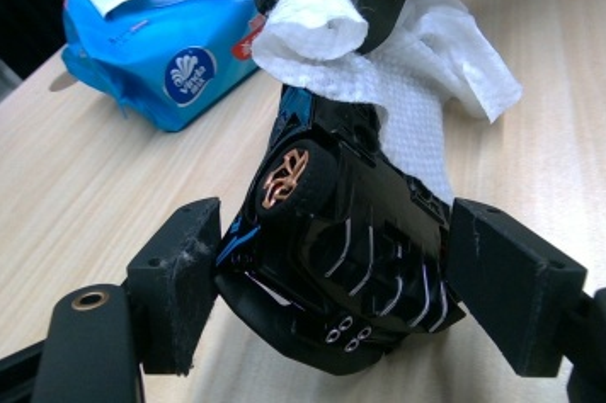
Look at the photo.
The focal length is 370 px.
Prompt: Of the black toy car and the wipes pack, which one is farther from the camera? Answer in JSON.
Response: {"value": "wipes pack"}

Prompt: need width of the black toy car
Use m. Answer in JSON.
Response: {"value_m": 0.049}

